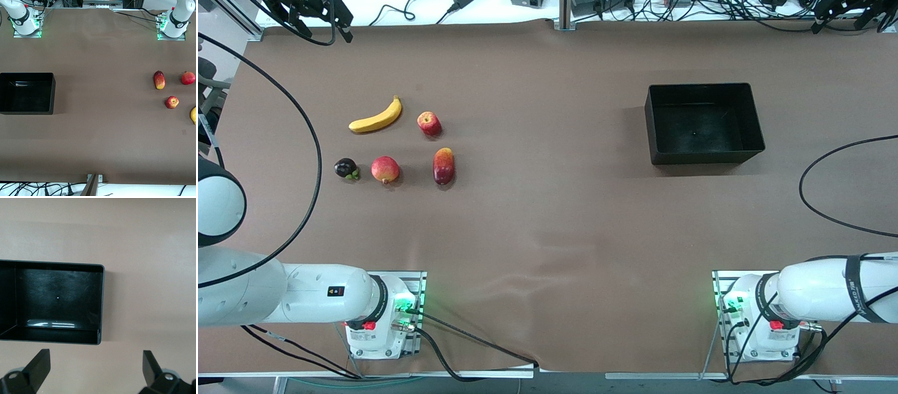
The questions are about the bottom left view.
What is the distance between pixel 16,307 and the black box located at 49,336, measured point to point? They're about 17.3 centimeters apart.
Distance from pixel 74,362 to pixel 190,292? 50.0 centimeters or so.
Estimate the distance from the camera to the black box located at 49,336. The camera is 50.6 centimeters from the black box located at 49,336.
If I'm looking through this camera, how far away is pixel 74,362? Depth: 59.9 centimeters.
